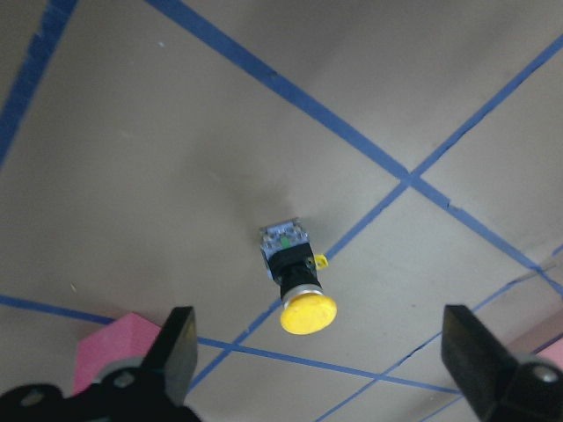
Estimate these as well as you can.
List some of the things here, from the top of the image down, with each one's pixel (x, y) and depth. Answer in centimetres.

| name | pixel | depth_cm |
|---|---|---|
| yellow push button switch | [307, 313] | 26.4 |
| pink block | [131, 335] | 32.0 |

